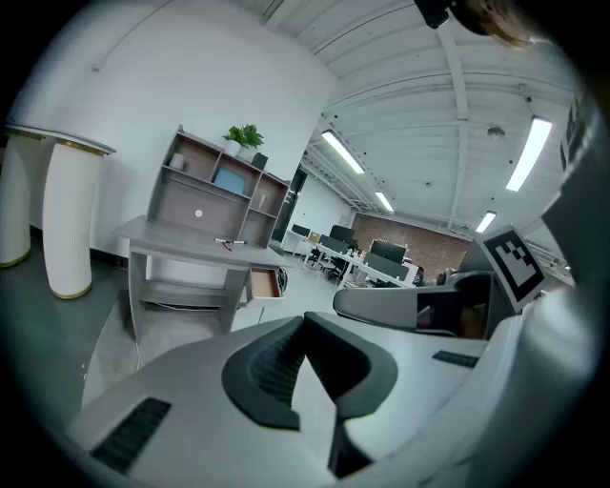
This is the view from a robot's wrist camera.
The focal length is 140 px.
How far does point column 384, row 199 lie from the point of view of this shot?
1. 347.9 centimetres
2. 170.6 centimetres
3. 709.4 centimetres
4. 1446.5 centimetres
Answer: 1.
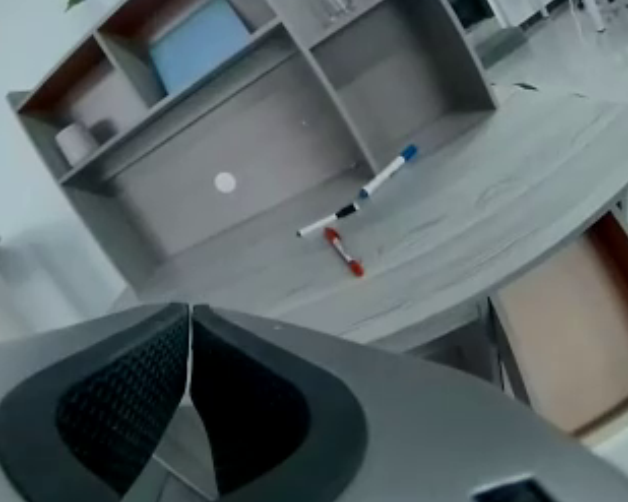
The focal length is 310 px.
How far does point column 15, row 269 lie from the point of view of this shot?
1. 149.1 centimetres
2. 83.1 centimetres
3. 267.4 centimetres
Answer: 2.
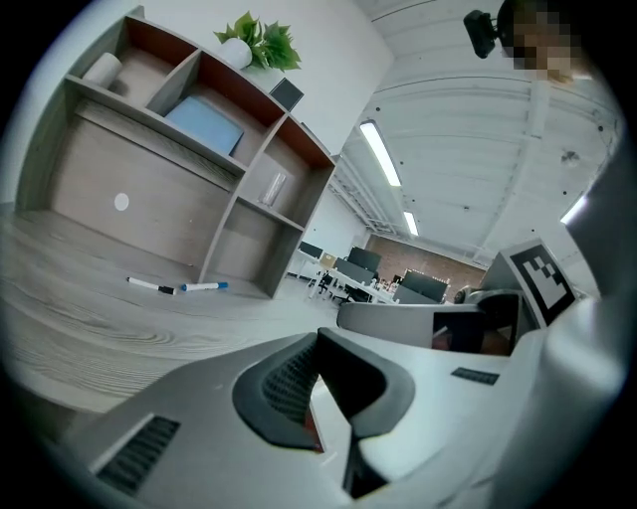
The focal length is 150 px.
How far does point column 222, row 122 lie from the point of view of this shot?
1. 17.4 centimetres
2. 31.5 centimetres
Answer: 2.
